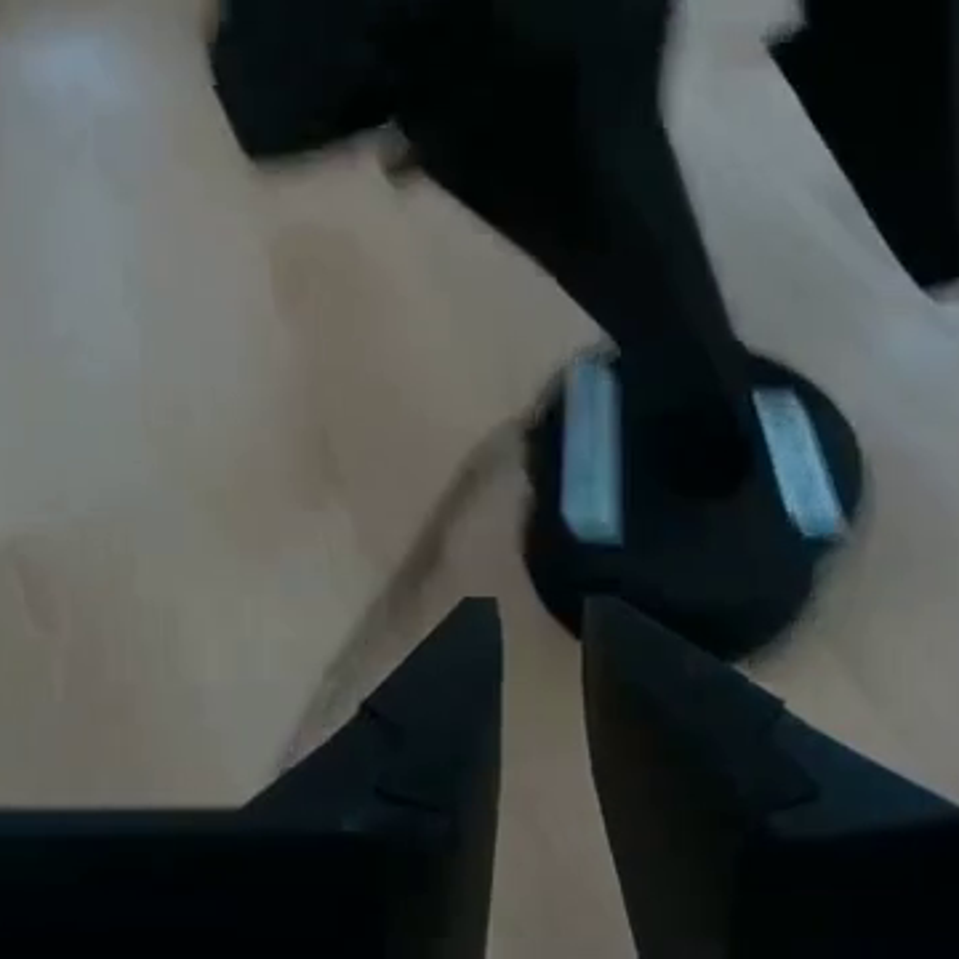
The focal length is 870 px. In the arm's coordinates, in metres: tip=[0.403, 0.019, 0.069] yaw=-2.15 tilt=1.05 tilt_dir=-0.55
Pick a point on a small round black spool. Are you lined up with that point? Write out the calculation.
Small round black spool: at (712, 563)
Where the gripper would land if lowered vertically: (530, 818)
Gap right in the image ~ 0.035 m
Gap up in the image ~ 0.036 m
Image right, in the arm's axes = (cos(yaw), sin(yaw)) = (cos(-2.15), sin(-2.15)) = (-0.547, -0.837)
Image up, in the arm's axes = (-sin(yaw), cos(yaw)) = (0.837, -0.547)
Move = gap right * image right + gap up * image up = 0.035 * (-0.547, -0.837) + 0.036 * (0.837, -0.547) = (0.011, -0.049) m
New position = tip + move = (0.403, 0.019) + (0.011, -0.049) = (0.414, -0.030) m
Length of the move = sqrt(0.011**2 + (-0.049)**2) = 0.050 m
Lined up (within 0.02 m)? 0.050 >= 0.02, so no
